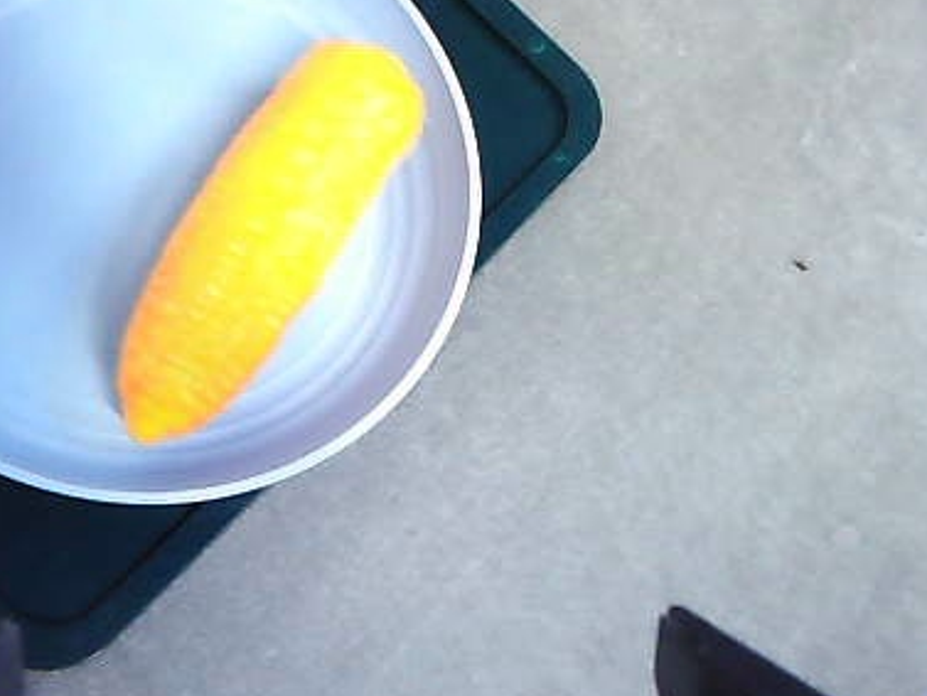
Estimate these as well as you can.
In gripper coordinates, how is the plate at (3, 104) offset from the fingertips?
The fingertips need to go 11.0cm left, 2.7cm up and 26.3cm forward.
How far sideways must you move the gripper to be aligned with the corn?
Roughly 2.1cm left for the corn.
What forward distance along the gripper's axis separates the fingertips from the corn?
Approx. 20.5cm.
